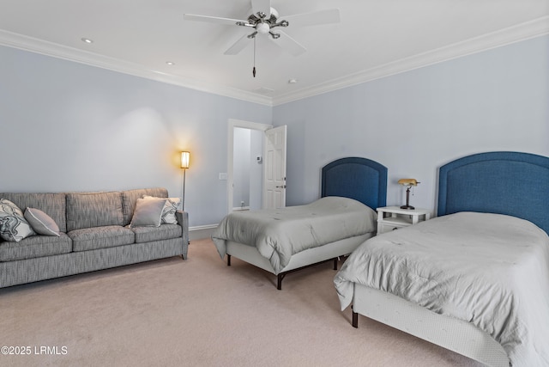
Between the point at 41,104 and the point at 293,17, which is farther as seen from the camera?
the point at 41,104

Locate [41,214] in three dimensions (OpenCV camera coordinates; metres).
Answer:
(-2.53, 0.34, 3.12)

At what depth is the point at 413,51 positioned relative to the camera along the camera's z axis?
12.1 feet

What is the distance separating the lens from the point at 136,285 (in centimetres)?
311

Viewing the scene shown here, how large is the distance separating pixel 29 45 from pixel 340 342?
472 centimetres

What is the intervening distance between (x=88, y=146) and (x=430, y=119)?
466cm

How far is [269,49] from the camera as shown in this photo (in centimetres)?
359

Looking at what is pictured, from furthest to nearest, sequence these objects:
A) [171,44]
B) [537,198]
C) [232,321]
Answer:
[171,44] > [537,198] > [232,321]

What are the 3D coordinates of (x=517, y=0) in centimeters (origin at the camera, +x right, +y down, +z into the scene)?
(217, -163, 257)

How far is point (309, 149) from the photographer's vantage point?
5387mm

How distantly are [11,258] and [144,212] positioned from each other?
4.44ft

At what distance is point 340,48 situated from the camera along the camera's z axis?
11.7 ft

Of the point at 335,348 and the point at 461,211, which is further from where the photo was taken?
the point at 461,211

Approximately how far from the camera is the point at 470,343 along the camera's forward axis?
1743 millimetres

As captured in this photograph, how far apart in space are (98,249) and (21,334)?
1.25m

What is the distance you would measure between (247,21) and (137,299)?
9.26 feet

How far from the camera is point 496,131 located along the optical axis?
324 centimetres

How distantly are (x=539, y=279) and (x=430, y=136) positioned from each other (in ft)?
7.50

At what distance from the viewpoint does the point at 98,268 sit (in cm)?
333

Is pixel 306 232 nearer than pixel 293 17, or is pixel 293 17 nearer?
pixel 293 17

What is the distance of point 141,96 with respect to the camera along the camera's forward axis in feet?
14.6

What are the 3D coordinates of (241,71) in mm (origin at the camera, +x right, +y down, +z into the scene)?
(-512, -1730, 4457)

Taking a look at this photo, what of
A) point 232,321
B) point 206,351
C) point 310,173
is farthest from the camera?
point 310,173
